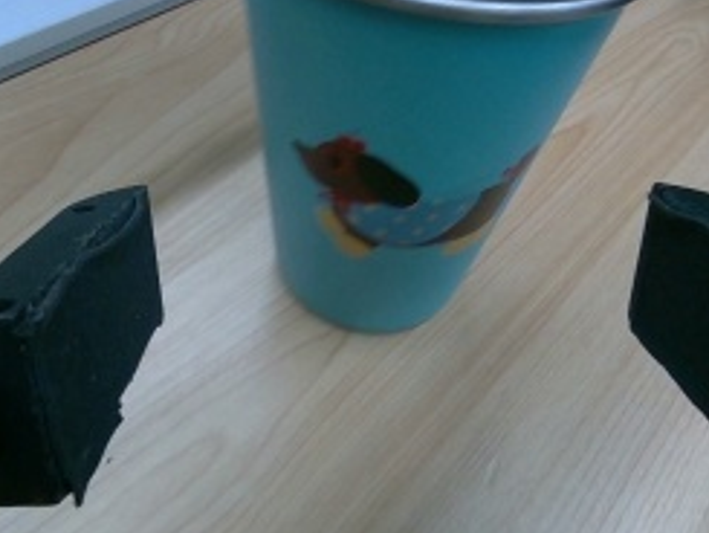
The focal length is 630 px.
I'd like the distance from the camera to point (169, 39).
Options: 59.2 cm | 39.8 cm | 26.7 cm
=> 26.7 cm
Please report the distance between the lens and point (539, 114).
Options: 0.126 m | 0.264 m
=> 0.126 m
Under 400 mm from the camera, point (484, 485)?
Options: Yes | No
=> Yes
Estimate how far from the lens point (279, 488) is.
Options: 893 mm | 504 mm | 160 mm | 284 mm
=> 160 mm
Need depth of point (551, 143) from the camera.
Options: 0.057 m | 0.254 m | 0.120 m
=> 0.254 m
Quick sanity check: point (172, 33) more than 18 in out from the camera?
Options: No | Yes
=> No
